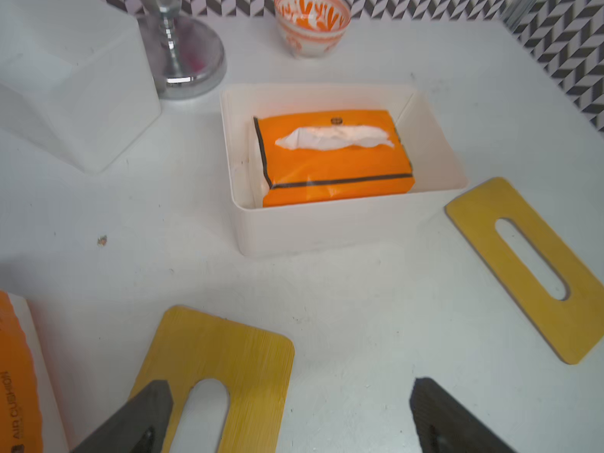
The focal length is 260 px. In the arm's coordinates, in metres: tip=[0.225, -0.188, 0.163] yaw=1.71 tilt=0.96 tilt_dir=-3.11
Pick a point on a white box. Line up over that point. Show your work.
White box: pixel (306, 226)
Spot straight below the gripper: (254, 384)
Error right in the image ≈ 0.039 m
Error up in the image ≈ 0.121 m
Image right, in the arm's axes = (cos(yaw), sin(yaw)) = (cos(1.71), sin(1.71)) = (-0.139, 0.990)
Image up, in the arm's axes = (-sin(yaw), cos(yaw)) = (-0.990, -0.139)
Move = error right * image right + error up * image up = 0.039 * (-0.139, 0.990) + 0.121 * (-0.990, -0.139) = (-0.125, 0.022) m
Goal = tip + move = (0.225, -0.188) + (-0.125, 0.022) = (0.100, -0.166) m
Length of the move = sqrt((-0.125)^2 + 0.022^2) = 0.127 m
Lined up before moving (within 0.02 m)? 0.127 >= 0.02, so no
